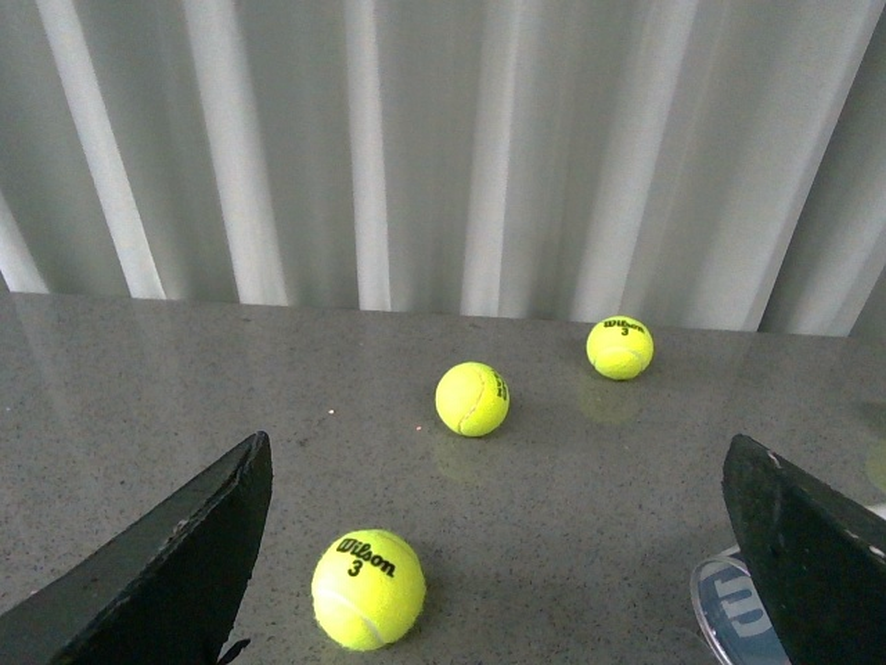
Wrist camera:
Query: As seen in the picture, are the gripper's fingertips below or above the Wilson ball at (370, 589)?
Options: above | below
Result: above
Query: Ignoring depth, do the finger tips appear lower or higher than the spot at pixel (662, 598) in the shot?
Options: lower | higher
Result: higher
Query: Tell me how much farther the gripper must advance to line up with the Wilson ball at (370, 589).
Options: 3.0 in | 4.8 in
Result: 4.8 in
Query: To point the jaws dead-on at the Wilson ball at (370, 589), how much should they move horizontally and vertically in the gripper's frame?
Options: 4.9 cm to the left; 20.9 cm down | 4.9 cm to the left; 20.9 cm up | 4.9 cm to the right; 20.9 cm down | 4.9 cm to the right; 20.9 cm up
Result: 4.9 cm to the left; 20.9 cm down
